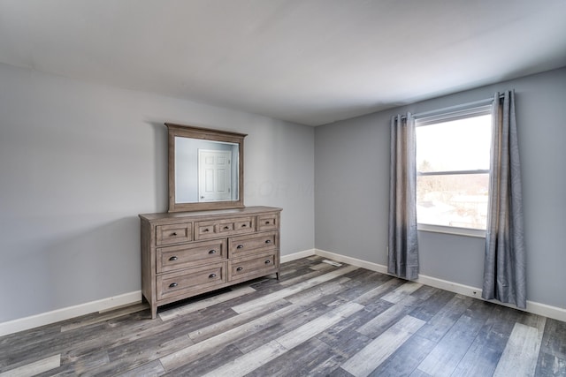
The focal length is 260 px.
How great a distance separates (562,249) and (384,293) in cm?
173

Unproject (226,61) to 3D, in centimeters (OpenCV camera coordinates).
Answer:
(-49, -111, 225)

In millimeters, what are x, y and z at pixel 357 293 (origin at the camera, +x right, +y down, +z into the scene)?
(907, 1278, 3123)

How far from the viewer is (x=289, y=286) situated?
10.9ft

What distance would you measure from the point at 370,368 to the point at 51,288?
2945 millimetres

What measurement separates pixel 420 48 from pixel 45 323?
4107 millimetres

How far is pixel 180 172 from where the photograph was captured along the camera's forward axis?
3.18 meters

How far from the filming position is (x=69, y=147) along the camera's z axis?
2561 mm

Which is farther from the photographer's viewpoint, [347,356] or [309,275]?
[309,275]

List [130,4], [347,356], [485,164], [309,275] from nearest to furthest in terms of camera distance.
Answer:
[130,4], [347,356], [485,164], [309,275]

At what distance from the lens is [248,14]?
5.33 feet

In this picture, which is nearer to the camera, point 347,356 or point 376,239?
point 347,356

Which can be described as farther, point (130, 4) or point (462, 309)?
point (462, 309)

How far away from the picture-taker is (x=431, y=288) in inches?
129

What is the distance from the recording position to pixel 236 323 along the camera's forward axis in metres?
2.44

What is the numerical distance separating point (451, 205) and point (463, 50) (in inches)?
72.1

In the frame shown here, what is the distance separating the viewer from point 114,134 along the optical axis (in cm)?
279

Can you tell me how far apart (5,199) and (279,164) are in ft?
10.5

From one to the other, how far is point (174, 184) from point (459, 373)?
10.4ft

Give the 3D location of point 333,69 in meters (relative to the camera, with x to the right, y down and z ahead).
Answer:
(0.48, -1.12, 2.41)

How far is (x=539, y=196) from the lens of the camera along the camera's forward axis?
8.38 feet

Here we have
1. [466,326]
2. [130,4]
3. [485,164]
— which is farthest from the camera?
[485,164]

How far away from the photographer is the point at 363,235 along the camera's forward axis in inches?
161
